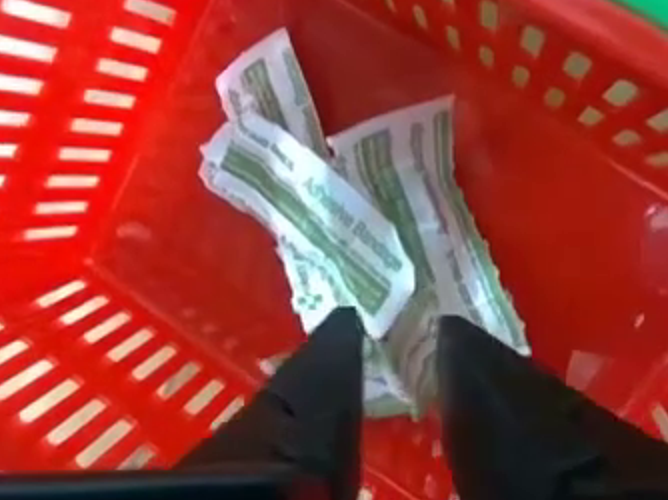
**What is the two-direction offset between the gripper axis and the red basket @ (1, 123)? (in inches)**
The gripper should go 3.0 inches left and 1.3 inches up.

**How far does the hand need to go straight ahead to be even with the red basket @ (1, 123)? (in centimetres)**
2.5 centimetres or so.

